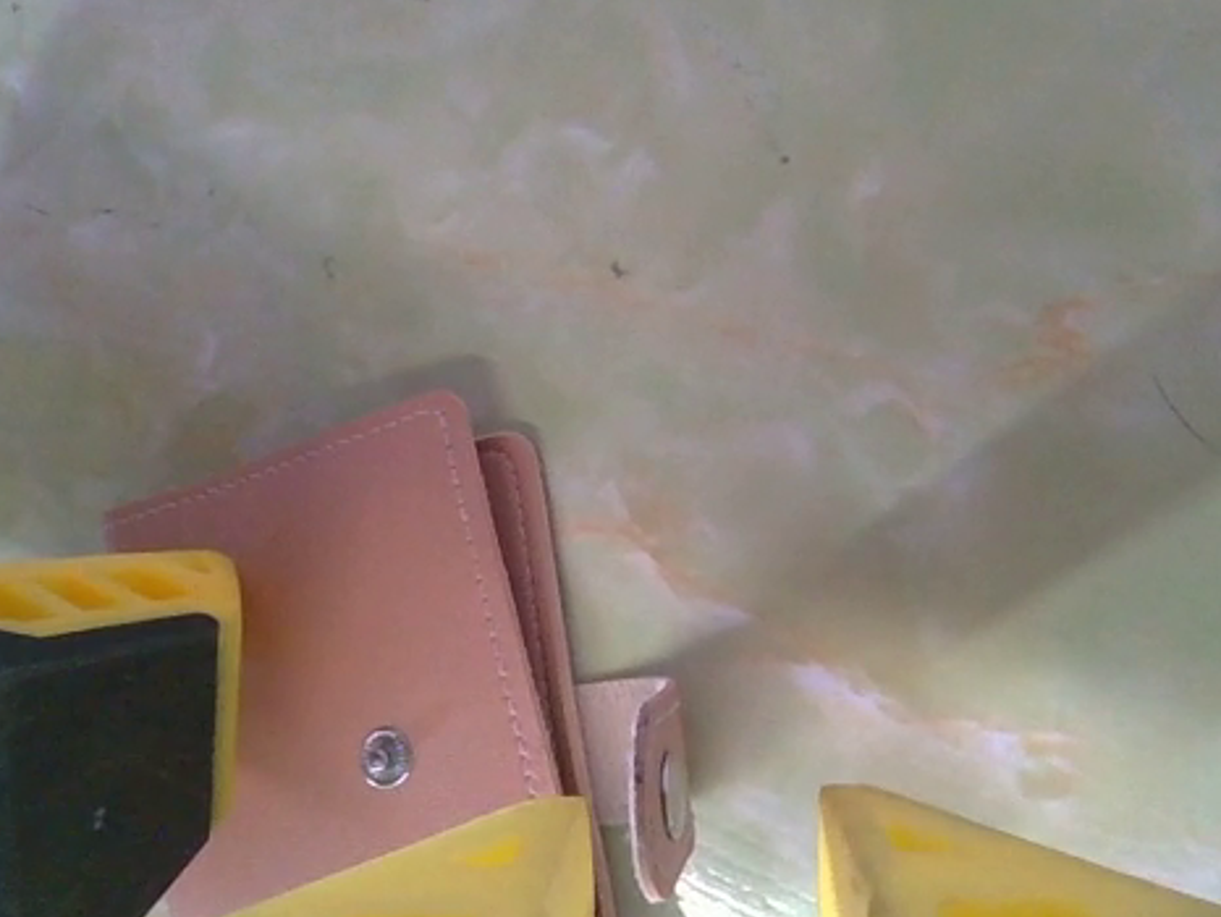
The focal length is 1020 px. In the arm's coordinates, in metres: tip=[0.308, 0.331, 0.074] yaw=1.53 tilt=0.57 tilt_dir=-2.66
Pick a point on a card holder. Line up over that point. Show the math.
Card holder: at (410, 700)
Where the gripper would land: (825, 706)
Error right in the image ≈ -0.065 m
Error up in the image ≈ 0.000 m
Image right, in the arm's axes = (cos(yaw), sin(yaw)) = (cos(1.53), sin(1.53)) = (0.041, 0.999)
Image up, in the arm's axes = (-sin(yaw), cos(yaw)) = (-0.999, 0.041)
Move = error right × image right + error up × image up = -0.065 × (0.041, 0.999) + 0.000 × (-0.999, 0.041) = (-0.003, -0.065) m
Target = tip + move = (0.308, 0.331) + (-0.003, -0.065) = (0.305, 0.266) m
Length of the move = √((-0.003)² + (-0.065)²) = 0.065 m
Lined up to begin with (within 0.02 m)? 0.065 ≥ 0.02, so no
